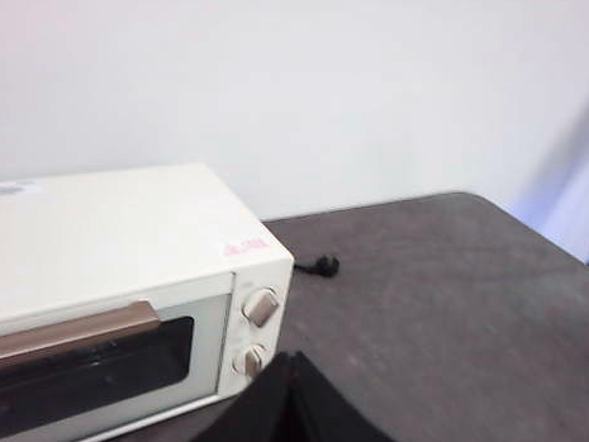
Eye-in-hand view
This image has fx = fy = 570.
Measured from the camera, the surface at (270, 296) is 54.5 centimetres away.
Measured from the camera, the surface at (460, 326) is 82.8 centimetres away.
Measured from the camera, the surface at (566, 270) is 101.8 centimetres away.
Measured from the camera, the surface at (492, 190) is 129.5 centimetres away.
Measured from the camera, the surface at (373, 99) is 97.5 centimetres away.
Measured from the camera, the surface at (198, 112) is 82.2 centimetres away.
